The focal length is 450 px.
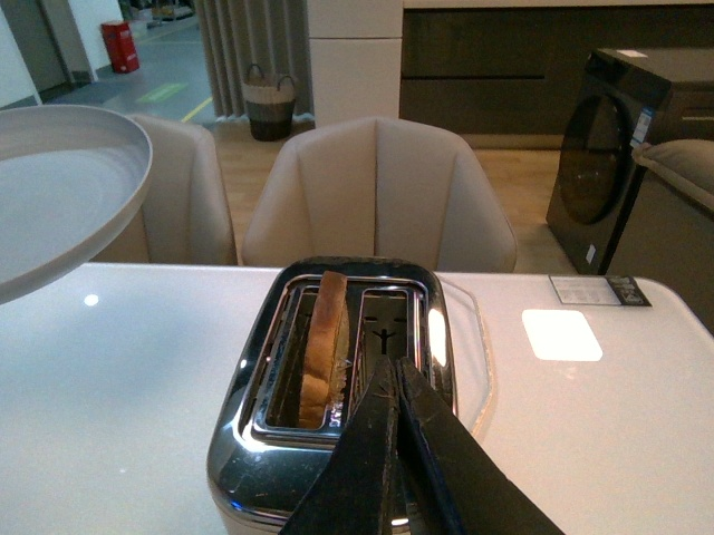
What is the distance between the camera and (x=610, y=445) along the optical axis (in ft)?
1.570

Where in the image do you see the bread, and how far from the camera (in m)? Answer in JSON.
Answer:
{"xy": [325, 340], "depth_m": 0.297}

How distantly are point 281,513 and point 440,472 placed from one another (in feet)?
0.663

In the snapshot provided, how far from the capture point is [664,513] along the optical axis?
0.422m

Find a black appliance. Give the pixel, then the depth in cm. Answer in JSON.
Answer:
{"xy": [626, 144], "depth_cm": 162.4}

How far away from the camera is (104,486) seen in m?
0.442

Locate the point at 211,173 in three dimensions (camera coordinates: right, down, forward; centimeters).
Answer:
(-28.2, -19.3, 85.8)

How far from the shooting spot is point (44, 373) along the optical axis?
1.830ft

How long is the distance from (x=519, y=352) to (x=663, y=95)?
134.4cm

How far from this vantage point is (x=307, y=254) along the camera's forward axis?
0.870 metres

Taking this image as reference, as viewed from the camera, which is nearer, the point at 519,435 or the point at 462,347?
the point at 519,435

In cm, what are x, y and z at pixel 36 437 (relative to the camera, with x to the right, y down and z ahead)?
(-35.5, 18.2, 48.6)

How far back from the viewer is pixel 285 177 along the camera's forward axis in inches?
32.48

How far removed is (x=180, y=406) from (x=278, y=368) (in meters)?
0.273

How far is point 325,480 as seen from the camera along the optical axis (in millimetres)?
64

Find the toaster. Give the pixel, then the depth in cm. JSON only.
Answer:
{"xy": [334, 379], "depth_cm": 30.5}

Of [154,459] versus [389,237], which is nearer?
[154,459]

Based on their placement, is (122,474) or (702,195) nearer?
(122,474)

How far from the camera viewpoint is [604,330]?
2.032ft

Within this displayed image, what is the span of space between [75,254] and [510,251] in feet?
2.288
